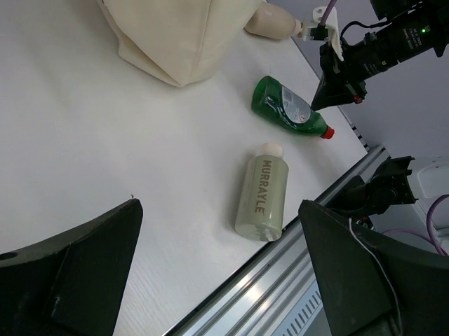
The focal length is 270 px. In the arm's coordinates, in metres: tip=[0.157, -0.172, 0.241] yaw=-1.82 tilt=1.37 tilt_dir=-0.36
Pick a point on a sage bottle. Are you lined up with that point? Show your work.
Sage bottle: at (263, 199)
Spot straight below the gripper: (127, 261)
Gap right in the picture ≈ 0.162 m
Gap up in the picture ≈ 0.092 m
Picture right, in the arm's axes = (cos(yaw), sin(yaw)) = (cos(-1.82), sin(-1.82)) = (-0.247, -0.969)
Picture up, in the arm's axes = (-sin(yaw), cos(yaw)) = (0.969, -0.247)
Move = gap right * picture right + gap up * picture up = 0.162 * (-0.247, -0.969) + 0.092 * (0.969, -0.247) = (0.049, -0.180) m
Goal = tip + move = (0.157, -0.172) + (0.049, -0.180) = (0.206, -0.352) m
Distance to move = sqrt(0.049^2 + (-0.180)^2) = 0.187 m
Lined up (within 0.02 m)? 0.187 >= 0.02, so no
